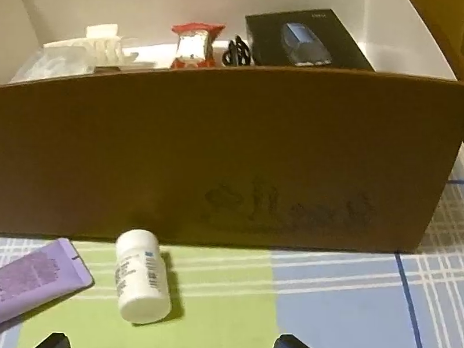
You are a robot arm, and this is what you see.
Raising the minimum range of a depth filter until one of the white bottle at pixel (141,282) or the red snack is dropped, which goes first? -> the white bottle
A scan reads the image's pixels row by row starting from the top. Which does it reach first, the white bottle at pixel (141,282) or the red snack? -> the red snack
